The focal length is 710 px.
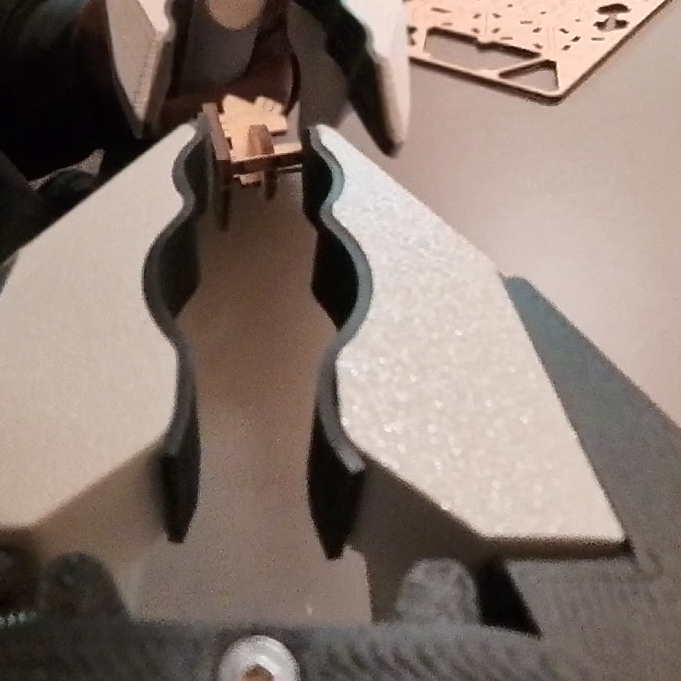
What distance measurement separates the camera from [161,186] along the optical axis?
105mm

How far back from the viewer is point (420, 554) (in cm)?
7.6

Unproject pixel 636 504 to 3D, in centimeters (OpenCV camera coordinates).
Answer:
(2.7, 1.4, 7.4)

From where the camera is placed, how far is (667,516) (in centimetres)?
7.3

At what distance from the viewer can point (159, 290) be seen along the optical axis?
93mm

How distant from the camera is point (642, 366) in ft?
0.75

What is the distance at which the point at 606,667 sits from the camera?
64 mm

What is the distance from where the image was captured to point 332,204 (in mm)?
106

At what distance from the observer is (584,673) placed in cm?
5.9

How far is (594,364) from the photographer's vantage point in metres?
0.09
